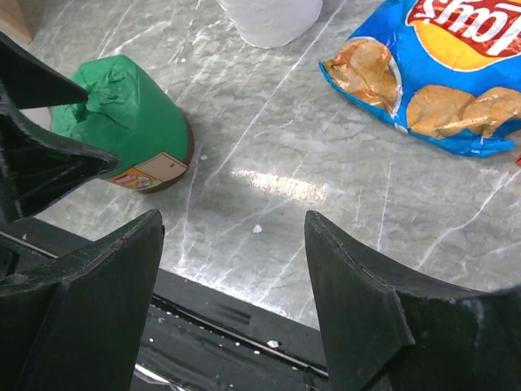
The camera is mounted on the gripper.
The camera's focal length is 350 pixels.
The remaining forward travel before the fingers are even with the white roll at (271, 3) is twenty-seven centimetres.
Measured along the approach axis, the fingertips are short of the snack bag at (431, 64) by twenty centimetres.
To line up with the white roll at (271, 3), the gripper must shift right.
